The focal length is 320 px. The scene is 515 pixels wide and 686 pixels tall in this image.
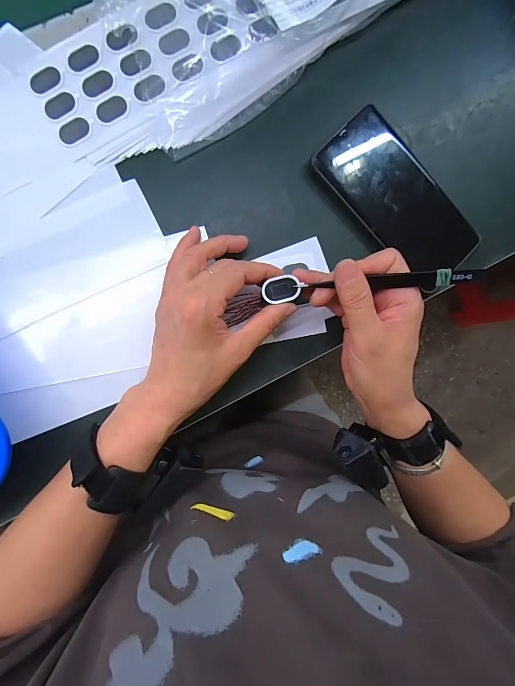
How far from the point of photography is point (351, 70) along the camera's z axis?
28.8 cm

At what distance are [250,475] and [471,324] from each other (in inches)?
38.51

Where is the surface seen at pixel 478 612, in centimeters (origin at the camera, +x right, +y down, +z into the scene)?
(13.7, 16.7, 20.1)

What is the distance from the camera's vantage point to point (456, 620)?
19.1 centimetres

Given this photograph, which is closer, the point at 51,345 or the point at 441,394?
the point at 51,345

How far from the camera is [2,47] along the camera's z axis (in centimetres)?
25.5

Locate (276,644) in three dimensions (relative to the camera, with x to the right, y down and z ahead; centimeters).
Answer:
(1.0, 16.4, 17.6)

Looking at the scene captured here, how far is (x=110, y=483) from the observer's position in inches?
9.05

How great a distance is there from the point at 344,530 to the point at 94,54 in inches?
16.26

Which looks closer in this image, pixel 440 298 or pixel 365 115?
pixel 365 115

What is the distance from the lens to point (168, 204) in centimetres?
27.8

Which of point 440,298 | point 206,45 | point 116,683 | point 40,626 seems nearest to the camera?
point 116,683

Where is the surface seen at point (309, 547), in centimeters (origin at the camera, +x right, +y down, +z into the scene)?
(3.6, 14.3, 22.7)

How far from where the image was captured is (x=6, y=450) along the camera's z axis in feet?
0.755

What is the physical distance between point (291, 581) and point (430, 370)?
1.047m

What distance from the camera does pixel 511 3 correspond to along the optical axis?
30.3 centimetres

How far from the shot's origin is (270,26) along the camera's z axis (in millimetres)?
246

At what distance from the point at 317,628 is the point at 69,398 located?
0.795 ft

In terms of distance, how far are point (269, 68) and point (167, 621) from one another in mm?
398

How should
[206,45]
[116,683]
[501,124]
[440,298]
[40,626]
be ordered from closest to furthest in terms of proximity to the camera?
[116,683] → [40,626] → [206,45] → [501,124] → [440,298]

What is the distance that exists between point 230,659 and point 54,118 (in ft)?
1.268

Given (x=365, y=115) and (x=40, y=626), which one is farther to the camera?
(x=365, y=115)

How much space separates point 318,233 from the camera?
0.960 ft
